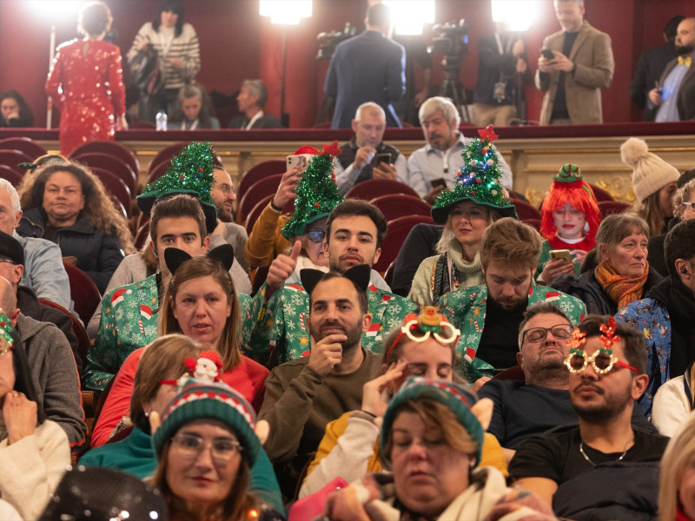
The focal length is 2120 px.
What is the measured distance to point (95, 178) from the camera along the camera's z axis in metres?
9.92

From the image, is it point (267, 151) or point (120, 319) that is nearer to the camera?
point (120, 319)

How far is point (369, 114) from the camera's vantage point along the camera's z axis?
12.3m

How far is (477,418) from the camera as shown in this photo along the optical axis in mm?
4335

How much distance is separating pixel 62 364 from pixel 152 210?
193 centimetres

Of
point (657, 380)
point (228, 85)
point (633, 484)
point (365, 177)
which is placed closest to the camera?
point (633, 484)

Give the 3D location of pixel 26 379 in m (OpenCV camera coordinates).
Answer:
(-0.83, 0.31, 5.47)

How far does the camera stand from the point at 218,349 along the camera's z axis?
662cm

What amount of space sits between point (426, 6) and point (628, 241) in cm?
1515

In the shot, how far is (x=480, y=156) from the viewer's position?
347 inches

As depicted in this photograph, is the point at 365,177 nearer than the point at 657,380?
No

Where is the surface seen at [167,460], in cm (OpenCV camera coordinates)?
(-38, 43, 451)

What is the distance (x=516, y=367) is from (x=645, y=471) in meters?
1.41

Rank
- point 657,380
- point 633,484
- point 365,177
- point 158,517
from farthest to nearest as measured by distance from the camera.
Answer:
point 365,177
point 657,380
point 633,484
point 158,517

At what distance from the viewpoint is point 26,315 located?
6914mm

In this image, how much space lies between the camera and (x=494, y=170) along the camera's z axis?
874cm

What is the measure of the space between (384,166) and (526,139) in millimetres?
2596

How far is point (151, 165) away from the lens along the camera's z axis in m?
14.2

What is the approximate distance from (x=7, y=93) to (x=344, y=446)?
47.5 ft

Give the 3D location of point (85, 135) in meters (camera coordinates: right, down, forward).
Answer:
(-1.91, -0.91, 15.39)

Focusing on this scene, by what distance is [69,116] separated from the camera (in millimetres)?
15294

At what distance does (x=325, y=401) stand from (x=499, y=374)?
2.35 ft

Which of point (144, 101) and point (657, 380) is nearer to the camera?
point (657, 380)
